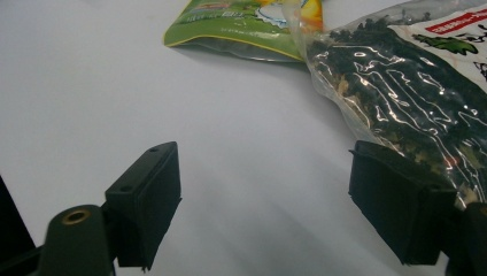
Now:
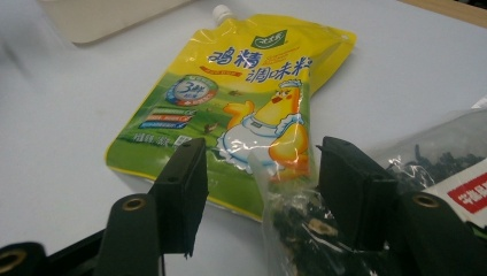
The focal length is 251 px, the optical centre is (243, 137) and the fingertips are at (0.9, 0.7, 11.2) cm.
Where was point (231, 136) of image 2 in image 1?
[264, 9]
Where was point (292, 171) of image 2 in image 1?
[312, 27]
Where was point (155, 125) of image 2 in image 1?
[203, 11]
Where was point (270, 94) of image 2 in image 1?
out of view
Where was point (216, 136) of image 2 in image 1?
[253, 9]
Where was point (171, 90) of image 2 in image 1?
out of view
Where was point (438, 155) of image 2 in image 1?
[419, 15]
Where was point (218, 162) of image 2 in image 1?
[257, 22]
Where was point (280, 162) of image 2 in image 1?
[303, 20]
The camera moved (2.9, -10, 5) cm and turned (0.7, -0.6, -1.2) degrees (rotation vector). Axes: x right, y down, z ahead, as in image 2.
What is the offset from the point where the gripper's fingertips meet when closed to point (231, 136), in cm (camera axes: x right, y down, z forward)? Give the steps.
Same point in image 1: (264, 9)
Lens distortion: small
Without the rotation = (264, 9) rotated by (-0.7, 0.6, 1.2) degrees = (269, 13)
Parallax in y = 13 − 136 = -123 px
Pixels from centre = 13 − 137 = -124 px
Depth = (focal length × move down − pixels from centre × move ahead) / parallax = (251 × (-10) − (-124) × 5) / (-123) = (-2510 − (-620)) / (-123) = -1890 / (-123) = 15.4 cm
Right of the camera = (x − centre x) × depth / focal length = (231 − 243) × 15.4 / 251 = -0.7 cm
Down from the camera = (y − centre y) × depth / focal length = (136 − 137) × 15.4 / 251 = -0.1 cm
Offset = (right, down, depth) − fingertips = (-0.7, -0.1, 15.4) − (0.9, 0.7, 11.2) = (-1.6, -0.8, 4.2) cm
Is that point where the fingertips would close? no
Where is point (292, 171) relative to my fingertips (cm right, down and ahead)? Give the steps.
Same point in image 1: (312, 27)
Lens distortion: small
Without the rotation = (312, 27) rotated by (-0.7, 0.6, 1.2) degrees = (317, 32)
Parallax in y = 32 − 171 = -139 px
Pixels from centre = 32 − 137 = -105 px
Depth = (focal length × move down − pixels from centre × move ahead) / parallax = (251 × (-10) − (-105) × 5) / (-139) = (-2510 − (-525)) / (-139) = -1985 / (-139) = 14.3 cm
Right of the camera = (x − centre x) × depth / focal length = (292 − 243) × 14.3 / 251 = 2.8 cm
Down from the camera = (y − centre y) × depth / focal length = (171 − 137) × 14.3 / 251 = 1.9 cm
Offset = (right, down, depth) − fingertips = (2.8, 1.9, 14.3) − (0.9, 0.7, 11.2) = (1.9, 1.2, 3.1) cm
Is that point where the fingertips would close? no
